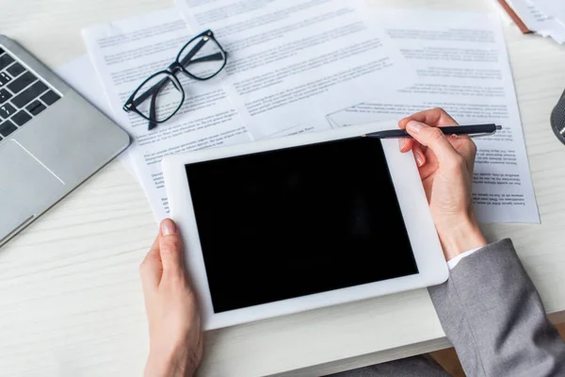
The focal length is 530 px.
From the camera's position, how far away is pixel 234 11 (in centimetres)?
82

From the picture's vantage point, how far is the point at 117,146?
0.69 meters

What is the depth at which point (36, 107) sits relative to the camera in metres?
0.69

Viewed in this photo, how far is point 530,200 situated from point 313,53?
365 millimetres

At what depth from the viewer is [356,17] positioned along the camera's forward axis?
0.83 metres

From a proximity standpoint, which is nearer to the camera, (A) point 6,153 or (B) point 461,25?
(A) point 6,153

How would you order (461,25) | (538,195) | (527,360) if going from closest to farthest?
(527,360), (538,195), (461,25)

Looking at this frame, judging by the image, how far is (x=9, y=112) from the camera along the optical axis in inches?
26.9

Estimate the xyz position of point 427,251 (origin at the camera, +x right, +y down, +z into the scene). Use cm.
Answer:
(17, 7, 61)

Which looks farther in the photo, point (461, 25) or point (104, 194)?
point (461, 25)

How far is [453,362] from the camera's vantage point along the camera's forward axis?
1166 mm

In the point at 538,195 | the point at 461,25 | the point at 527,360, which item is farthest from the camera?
the point at 461,25

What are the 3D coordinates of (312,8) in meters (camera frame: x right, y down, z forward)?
(0.05, -0.28, 0.83)

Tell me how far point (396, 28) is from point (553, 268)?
0.41 metres

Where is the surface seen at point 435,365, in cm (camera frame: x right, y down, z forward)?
(22, 25, 77)

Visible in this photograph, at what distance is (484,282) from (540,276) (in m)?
0.09

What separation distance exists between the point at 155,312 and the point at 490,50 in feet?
2.01

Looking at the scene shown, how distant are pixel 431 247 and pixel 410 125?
0.48 feet

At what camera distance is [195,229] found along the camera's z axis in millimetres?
589

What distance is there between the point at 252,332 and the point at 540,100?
53 centimetres

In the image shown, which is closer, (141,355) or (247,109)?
(141,355)

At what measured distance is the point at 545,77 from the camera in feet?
2.59

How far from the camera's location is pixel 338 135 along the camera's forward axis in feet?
2.12
